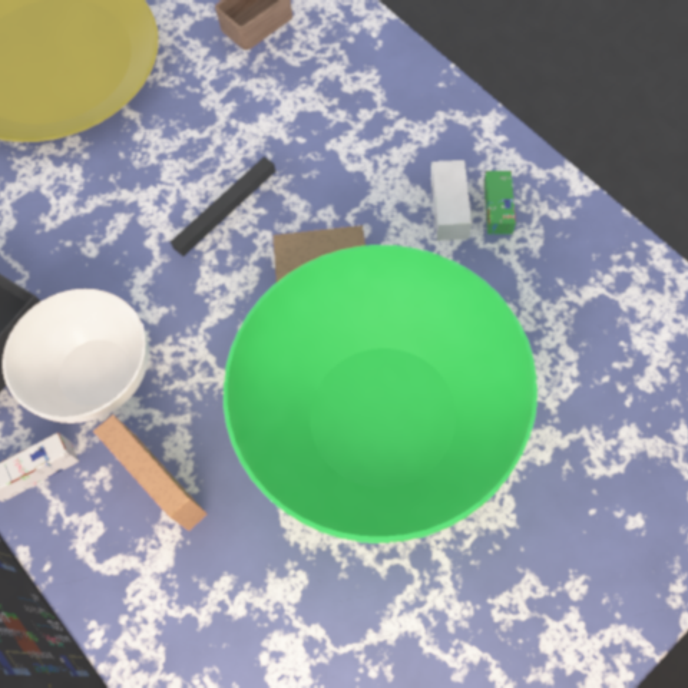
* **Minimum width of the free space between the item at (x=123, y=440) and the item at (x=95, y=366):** 11 mm
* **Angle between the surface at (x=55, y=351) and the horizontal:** 44°
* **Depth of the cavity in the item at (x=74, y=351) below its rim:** 47 mm
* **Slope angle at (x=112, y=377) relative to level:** 0°
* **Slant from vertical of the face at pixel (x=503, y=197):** 90°
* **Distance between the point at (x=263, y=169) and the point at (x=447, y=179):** 180 mm
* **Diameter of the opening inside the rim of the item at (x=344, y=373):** 232 mm
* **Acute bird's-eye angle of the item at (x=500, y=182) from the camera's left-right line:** 89°
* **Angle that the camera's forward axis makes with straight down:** 23°
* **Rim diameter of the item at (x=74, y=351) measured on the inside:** 112 mm
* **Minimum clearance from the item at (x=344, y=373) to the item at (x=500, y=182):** 101 mm
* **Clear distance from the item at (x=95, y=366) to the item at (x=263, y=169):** 83 mm
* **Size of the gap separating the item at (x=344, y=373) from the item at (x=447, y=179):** 76 mm
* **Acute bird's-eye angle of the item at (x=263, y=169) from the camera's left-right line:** 48°
